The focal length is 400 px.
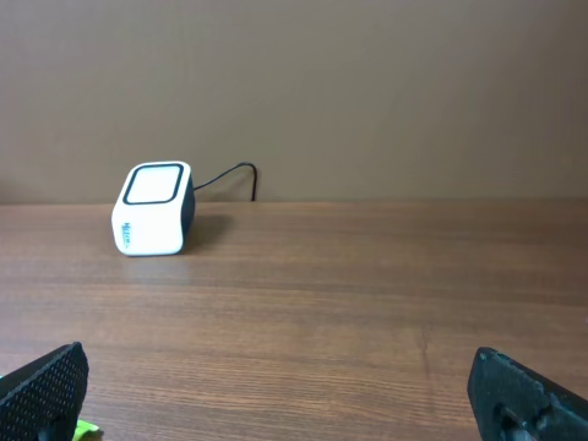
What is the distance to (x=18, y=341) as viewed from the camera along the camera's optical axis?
1.212ft

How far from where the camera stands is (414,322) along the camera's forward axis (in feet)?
1.207

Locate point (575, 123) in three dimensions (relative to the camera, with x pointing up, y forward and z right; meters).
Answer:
(0.131, 0.542, 0.376)

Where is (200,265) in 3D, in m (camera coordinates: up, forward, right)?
(-0.054, 0.474, -0.113)

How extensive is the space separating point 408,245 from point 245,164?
273 mm

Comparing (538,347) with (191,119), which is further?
(191,119)

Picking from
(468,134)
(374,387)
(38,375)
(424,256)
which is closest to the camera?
(38,375)

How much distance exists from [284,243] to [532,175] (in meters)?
0.372

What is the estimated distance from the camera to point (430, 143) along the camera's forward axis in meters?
0.573

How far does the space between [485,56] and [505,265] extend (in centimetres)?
27.0

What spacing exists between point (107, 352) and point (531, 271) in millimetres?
434

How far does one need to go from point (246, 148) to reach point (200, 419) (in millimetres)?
405

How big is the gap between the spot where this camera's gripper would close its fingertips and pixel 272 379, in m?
0.242

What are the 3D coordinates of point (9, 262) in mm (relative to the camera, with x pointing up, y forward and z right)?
(-56, 504, -375)

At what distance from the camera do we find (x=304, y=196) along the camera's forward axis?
629 mm

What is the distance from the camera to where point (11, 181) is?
0.669 m

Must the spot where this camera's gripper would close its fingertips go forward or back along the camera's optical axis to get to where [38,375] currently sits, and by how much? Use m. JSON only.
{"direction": "back", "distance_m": 0.020}

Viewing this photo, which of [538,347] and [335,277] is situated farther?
[335,277]

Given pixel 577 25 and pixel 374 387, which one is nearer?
pixel 374 387

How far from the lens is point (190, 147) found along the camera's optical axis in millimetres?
610

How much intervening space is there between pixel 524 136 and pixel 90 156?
656 millimetres

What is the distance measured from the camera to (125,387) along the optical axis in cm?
31.5

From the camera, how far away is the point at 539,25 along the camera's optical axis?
496 mm

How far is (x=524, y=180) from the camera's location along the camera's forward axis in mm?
584

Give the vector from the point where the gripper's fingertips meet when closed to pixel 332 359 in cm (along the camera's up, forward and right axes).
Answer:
(-8.2, 23.9, 3.6)

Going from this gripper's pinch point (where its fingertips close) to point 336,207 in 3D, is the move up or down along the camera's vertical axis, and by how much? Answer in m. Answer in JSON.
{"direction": "up", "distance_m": 0.054}

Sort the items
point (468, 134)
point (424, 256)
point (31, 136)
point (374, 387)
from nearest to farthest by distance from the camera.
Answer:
point (374, 387), point (424, 256), point (468, 134), point (31, 136)
